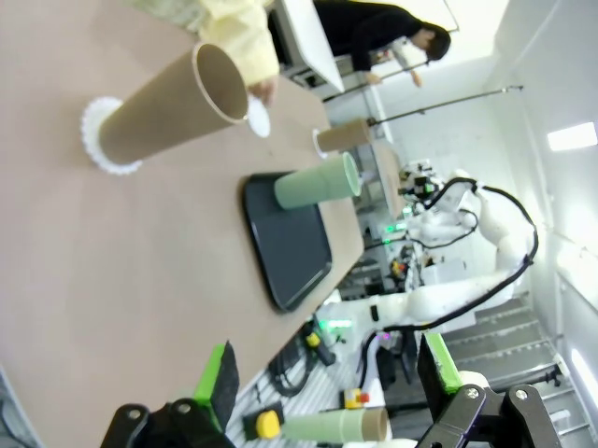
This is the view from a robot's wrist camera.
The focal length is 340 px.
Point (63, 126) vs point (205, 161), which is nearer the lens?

Point (63, 126) is closest.

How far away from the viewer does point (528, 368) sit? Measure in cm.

I'd say 335.7 centimeters.

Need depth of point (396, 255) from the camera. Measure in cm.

It's roughly 252.1 centimeters from the lens.

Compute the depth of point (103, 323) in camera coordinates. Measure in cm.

About 28.8 centimeters.

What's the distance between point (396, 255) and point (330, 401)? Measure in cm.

approx 166.0 centimeters

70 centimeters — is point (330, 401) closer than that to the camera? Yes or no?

No

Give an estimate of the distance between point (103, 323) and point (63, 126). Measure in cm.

Estimated: 20.6 centimeters.

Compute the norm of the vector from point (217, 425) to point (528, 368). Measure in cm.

Roughly 468.7 centimeters.

